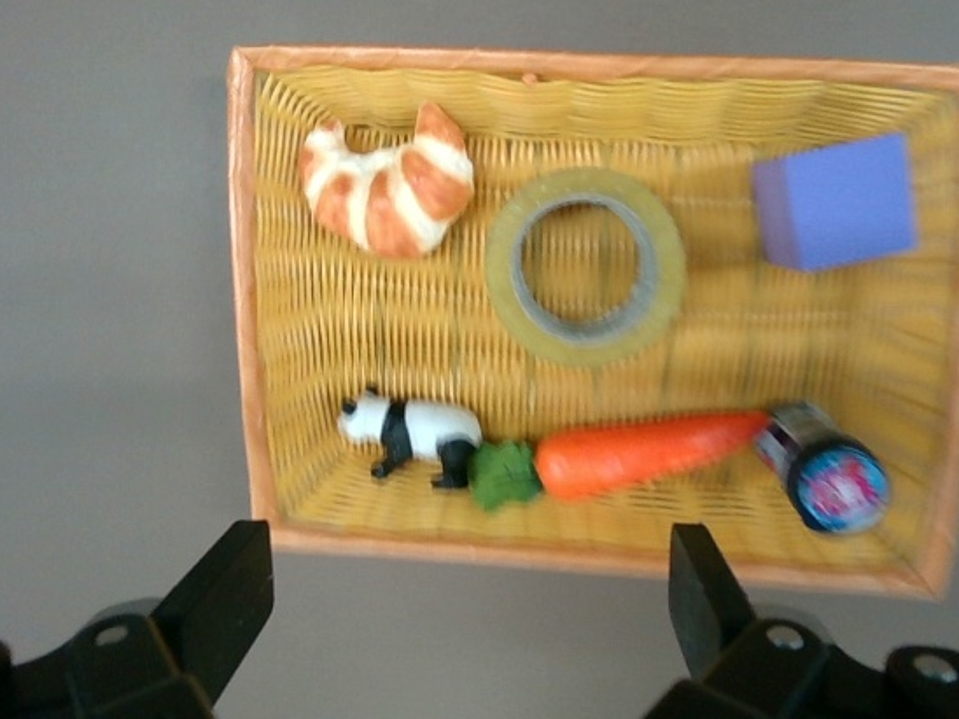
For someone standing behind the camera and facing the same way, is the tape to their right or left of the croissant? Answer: Right.
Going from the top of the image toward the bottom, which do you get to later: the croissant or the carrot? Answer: The carrot.
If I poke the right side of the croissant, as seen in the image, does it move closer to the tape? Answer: No.
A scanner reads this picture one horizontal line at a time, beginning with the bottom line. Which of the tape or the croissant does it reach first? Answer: The tape.
